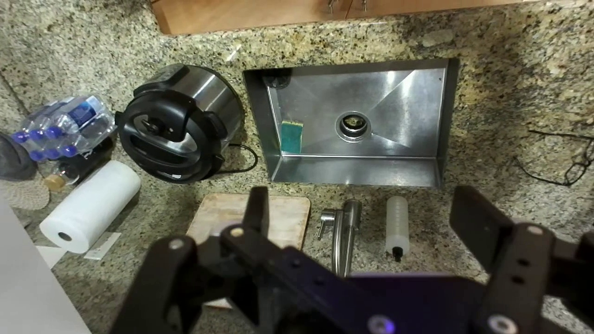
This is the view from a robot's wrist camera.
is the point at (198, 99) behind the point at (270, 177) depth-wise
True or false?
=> false
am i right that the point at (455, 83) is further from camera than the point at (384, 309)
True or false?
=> true
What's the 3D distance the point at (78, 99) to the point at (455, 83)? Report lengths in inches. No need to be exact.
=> 41 inches
